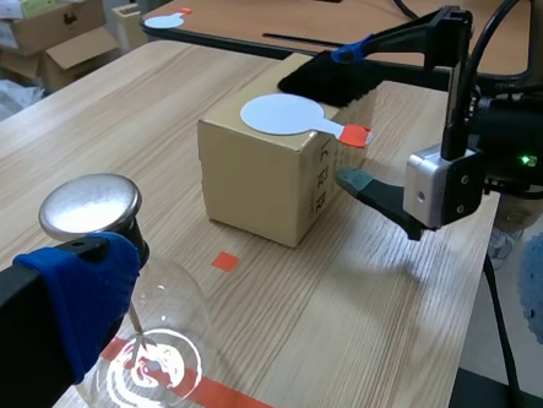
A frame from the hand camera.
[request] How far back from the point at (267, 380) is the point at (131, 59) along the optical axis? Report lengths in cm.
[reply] The point at (131, 59) sits 44.3 cm further back.
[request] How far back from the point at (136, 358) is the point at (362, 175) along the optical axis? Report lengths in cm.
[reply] The point at (362, 175) sits 9.7 cm further back.
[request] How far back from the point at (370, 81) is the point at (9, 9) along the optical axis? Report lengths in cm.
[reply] The point at (9, 9) sits 154.3 cm further back.
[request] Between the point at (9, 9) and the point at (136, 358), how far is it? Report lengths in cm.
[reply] Around 213.3 cm, point to point.
